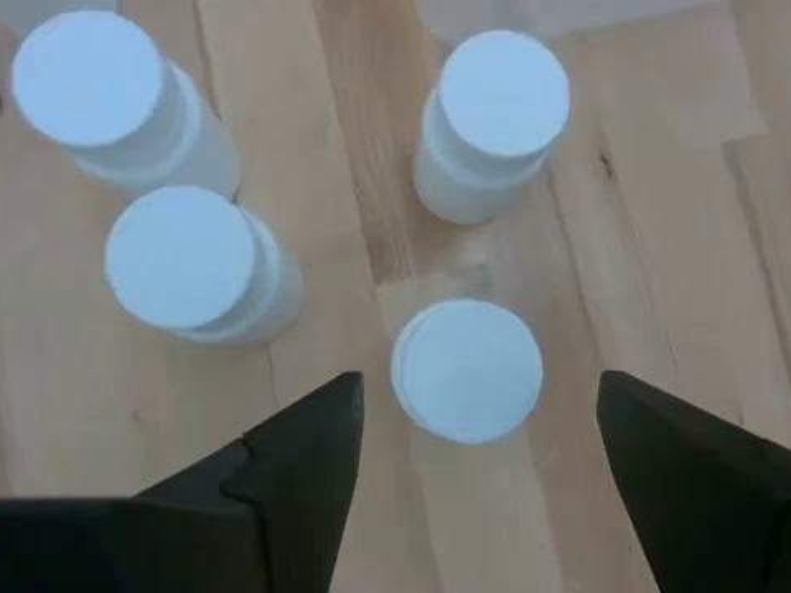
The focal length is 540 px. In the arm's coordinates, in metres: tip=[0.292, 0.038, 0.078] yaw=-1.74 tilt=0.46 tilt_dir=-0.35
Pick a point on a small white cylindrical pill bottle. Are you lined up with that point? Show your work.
Small white cylindrical pill bottle: at (465, 369)
Going straight down, the gripper lands at: (464, 386)
Offset right in the picture: about 0.000 m
Offset up in the picture: about 0.004 m
Picture right, in the arm's axes = (cos(yaw), sin(yaw)) = (cos(-1.74), sin(-1.74)) = (-0.168, -0.986)
Picture up, in the arm's axes = (-sin(yaw), cos(yaw)) = (0.986, -0.168)
Move = offset right * picture right + offset up * picture up = 0.000 * (-0.168, -0.986) + 0.004 * (0.986, -0.168) = (0.004, -0.001) m
Target = tip + move = (0.292, 0.038) + (0.004, -0.001) = (0.296, 0.037) m
Distance to move = sqrt(0.004^2 + (-0.001)^2) = 0.004 m
Lined up (within 0.02 m)? 0.004 < 0.02, so yes
